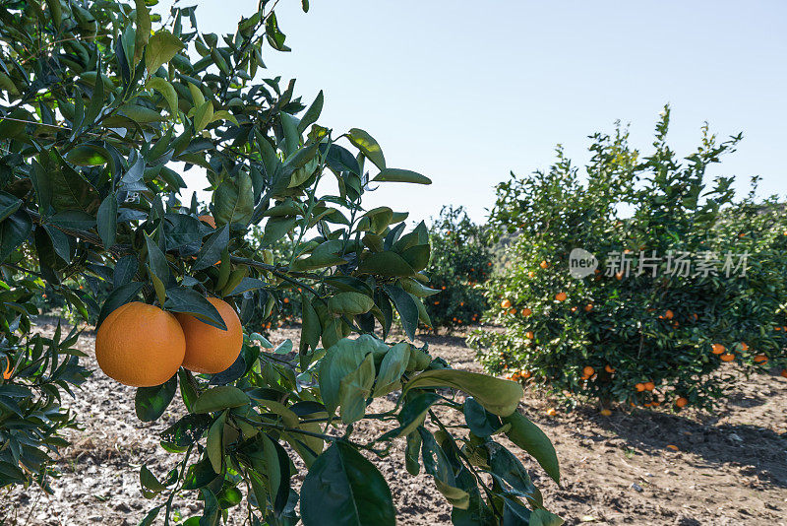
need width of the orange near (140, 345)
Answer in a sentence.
It measures about 8.1cm.
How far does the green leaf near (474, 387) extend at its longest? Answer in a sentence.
It measures roughly 8.6cm.
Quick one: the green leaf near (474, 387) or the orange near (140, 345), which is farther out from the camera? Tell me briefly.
The orange.
